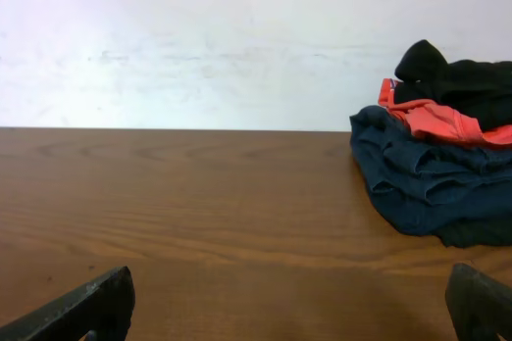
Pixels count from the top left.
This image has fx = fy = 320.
**Moving forward 30 cm along where it's aimed, does the hand stay short of the cloth located at (x=437, y=184)?**
Nope

**Left or right of the gripper: the red garment located at (x=433, y=121)?**
right

**How far past the fingertips, in the pointing direction, is the red garment located at (x=433, y=121)? Report lengths in centimetres. No need to be exact. Just the number.**
28

**Which way should I jog the tool to line it up with the cloth located at (x=437, y=184), left or right?**
right

